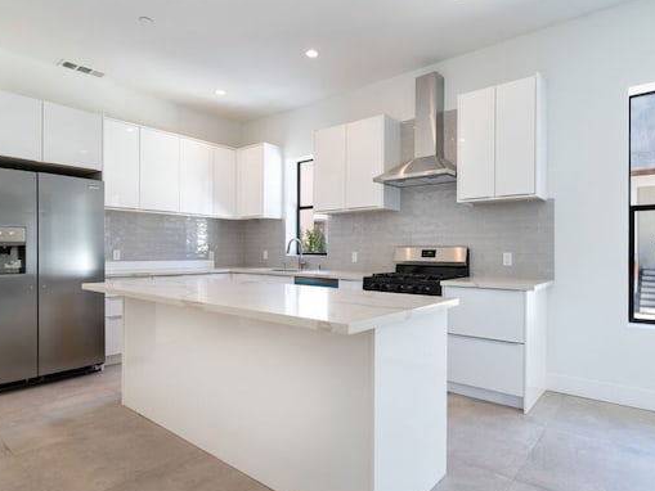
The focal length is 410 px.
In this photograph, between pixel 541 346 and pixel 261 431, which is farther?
pixel 541 346

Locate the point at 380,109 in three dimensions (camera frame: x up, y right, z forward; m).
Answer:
(1.45, 0.58, 4.33)

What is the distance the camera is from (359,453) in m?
1.56

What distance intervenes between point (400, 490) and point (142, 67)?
14.0 ft

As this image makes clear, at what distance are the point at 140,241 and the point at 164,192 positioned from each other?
65 cm

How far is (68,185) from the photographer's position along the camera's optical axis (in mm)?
3661

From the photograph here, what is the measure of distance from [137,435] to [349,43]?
11.0 ft

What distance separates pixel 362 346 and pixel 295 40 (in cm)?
294

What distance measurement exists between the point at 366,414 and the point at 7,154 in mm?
3533

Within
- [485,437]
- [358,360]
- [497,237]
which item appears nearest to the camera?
[358,360]

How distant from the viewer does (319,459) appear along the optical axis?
171 cm

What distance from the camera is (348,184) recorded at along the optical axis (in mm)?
4166

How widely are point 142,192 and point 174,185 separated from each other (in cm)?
39

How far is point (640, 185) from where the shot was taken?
2.88 meters

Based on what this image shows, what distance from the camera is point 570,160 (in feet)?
10.0

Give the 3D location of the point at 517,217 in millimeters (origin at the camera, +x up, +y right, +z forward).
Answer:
(232, 1615, 3336)

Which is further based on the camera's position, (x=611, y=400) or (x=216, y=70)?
(x=216, y=70)

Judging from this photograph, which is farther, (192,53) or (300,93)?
(300,93)

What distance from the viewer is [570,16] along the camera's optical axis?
9.90 feet

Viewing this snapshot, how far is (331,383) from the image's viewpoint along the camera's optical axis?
167cm

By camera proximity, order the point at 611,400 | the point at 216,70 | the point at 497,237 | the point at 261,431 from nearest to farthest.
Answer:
the point at 261,431
the point at 611,400
the point at 497,237
the point at 216,70

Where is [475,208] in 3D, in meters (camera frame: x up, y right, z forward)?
(0.33, 1.34, 3.59)

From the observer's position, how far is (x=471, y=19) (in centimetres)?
310
